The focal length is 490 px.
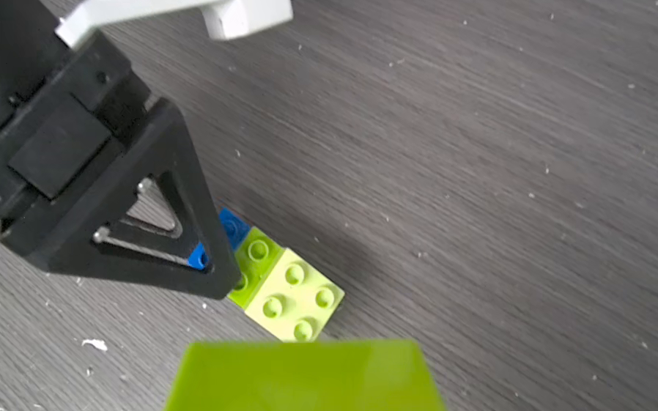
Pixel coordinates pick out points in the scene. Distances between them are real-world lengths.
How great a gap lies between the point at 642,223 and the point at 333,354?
21.4cm

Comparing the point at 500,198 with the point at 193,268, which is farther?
the point at 500,198

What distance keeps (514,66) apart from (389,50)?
68 mm

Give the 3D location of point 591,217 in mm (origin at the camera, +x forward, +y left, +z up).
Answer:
(234, -123, -6)

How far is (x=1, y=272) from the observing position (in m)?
0.29

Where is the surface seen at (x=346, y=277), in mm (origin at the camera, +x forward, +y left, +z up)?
(248, -9, -35)

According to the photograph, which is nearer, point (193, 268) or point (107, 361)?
point (193, 268)

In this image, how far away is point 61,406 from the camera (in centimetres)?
25.8

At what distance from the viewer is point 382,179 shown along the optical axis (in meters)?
0.26

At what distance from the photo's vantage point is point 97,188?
0.15 metres

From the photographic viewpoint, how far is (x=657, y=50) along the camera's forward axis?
0.839 ft

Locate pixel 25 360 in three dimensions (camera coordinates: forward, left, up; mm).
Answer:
(271, 173, -83)

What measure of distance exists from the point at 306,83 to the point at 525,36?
12.0 cm

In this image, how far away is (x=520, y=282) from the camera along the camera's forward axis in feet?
0.76

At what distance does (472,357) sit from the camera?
0.22 metres

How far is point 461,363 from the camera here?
223 millimetres

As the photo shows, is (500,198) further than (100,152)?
Yes

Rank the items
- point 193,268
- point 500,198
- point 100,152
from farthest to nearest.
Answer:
point 500,198
point 193,268
point 100,152

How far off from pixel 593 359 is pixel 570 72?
13.5cm

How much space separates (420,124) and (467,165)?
0.107ft

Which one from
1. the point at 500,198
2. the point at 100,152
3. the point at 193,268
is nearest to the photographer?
the point at 100,152

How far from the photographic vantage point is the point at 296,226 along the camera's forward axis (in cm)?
26.4

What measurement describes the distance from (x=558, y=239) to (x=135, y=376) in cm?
22.3
